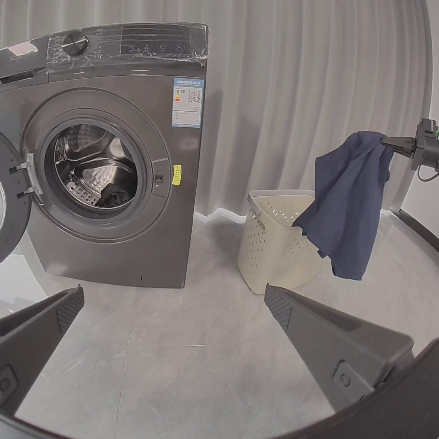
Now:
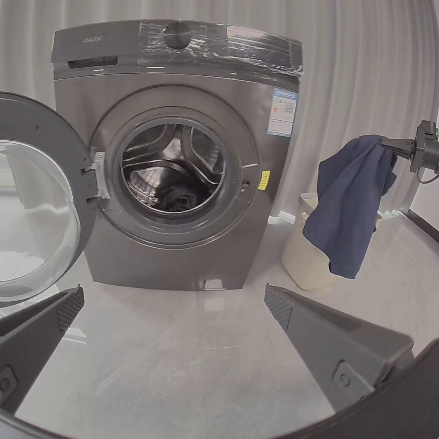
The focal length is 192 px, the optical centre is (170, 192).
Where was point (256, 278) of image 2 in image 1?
[205, 277]
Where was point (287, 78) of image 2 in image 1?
[186, 65]
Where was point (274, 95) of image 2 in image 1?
[175, 85]
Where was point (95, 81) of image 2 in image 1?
[20, 92]
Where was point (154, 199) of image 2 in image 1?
[99, 195]
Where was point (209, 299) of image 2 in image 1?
[147, 295]
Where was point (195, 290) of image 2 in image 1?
[135, 285]
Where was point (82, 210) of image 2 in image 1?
[12, 204]
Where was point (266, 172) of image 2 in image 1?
[178, 166]
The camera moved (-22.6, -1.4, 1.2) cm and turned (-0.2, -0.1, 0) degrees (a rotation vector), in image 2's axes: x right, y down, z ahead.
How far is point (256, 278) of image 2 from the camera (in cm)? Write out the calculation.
In image 1: (205, 277)
Lens distortion: too large to triangulate
Depth by eye: about 75.5 cm
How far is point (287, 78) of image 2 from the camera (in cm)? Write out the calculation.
In image 1: (186, 65)
Lens distortion: too large to triangulate
Depth by eye: about 35.8 cm
